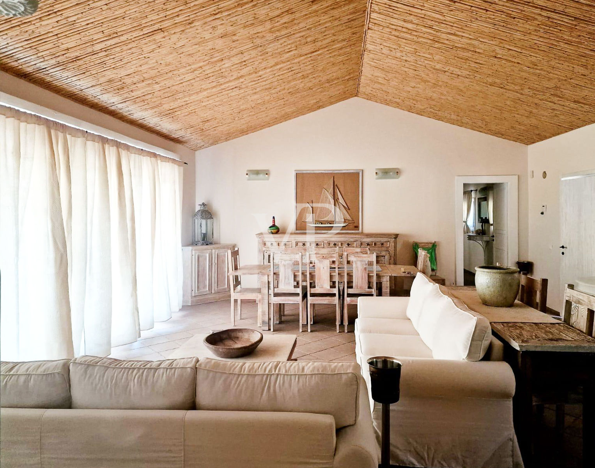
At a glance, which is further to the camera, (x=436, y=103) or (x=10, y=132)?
(x=436, y=103)

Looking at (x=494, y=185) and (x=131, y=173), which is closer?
(x=131, y=173)

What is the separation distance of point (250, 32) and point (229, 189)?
353 centimetres

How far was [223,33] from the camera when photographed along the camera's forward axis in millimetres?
3611

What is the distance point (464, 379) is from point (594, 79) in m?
3.48

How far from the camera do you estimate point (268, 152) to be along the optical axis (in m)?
6.91

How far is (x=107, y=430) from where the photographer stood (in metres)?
1.33

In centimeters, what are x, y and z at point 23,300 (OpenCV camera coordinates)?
(-231, 56, 321)

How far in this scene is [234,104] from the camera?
5.43 metres

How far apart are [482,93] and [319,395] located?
15.9 ft

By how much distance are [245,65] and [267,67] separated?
34 cm

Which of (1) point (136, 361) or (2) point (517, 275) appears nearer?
(1) point (136, 361)

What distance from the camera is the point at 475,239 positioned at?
8664 millimetres

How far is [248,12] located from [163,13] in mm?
760

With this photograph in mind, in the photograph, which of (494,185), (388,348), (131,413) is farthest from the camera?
(494,185)

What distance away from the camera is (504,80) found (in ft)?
14.3

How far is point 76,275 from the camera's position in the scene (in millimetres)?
3732

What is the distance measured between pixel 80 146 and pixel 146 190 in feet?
4.42

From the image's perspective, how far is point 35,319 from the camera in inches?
129

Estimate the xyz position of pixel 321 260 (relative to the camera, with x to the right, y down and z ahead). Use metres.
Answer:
(0.30, 0.33, 4.77)

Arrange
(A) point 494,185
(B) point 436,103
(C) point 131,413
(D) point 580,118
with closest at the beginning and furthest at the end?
(C) point 131,413 < (D) point 580,118 < (B) point 436,103 < (A) point 494,185

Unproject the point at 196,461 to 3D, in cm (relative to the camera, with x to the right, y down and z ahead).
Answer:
(-35, 79, 131)

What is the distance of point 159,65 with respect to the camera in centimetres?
380
